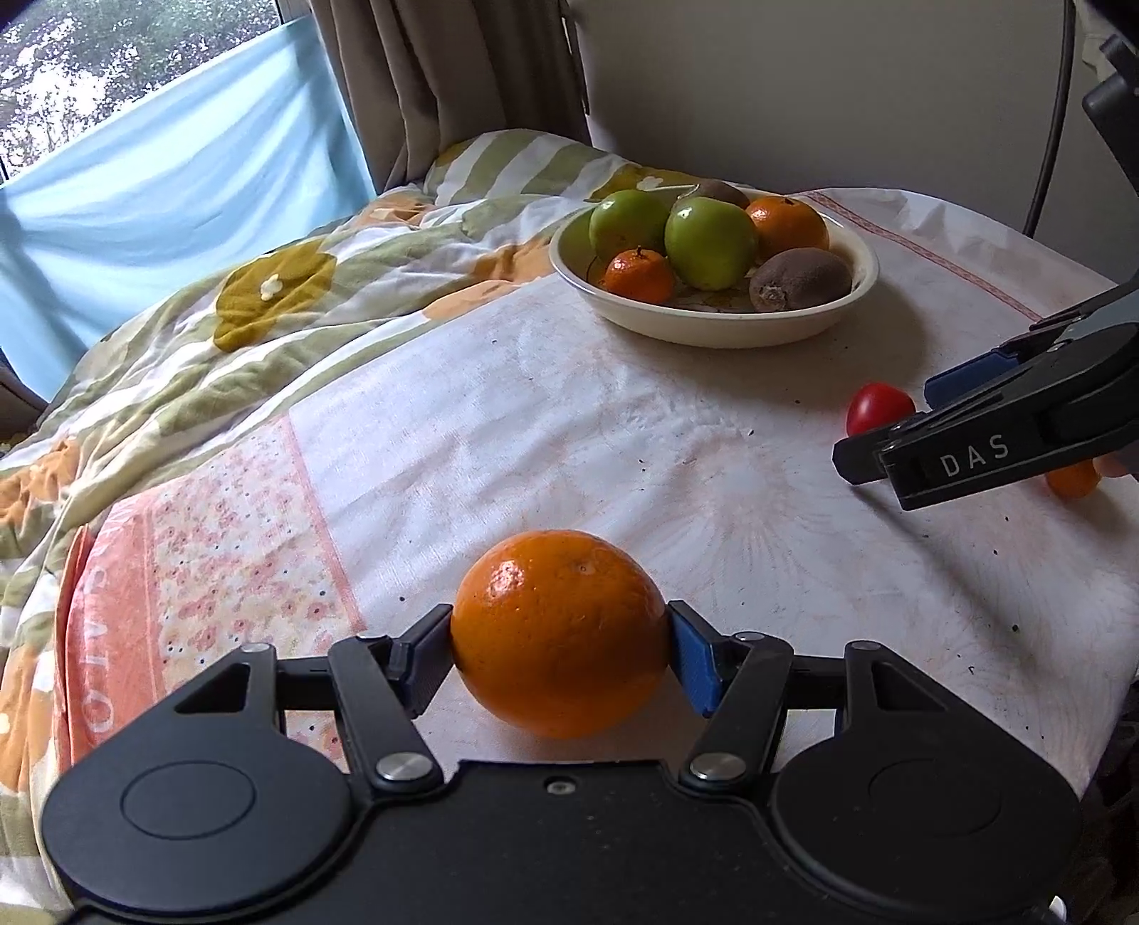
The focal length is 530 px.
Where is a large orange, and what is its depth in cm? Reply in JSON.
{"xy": [559, 624], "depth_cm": 11.9}
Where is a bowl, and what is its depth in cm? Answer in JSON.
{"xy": [721, 329], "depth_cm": 23.2}
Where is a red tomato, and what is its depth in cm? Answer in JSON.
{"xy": [875, 406], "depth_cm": 19.4}
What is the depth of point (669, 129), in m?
1.039
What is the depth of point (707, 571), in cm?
18.5
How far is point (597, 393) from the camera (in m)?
0.256
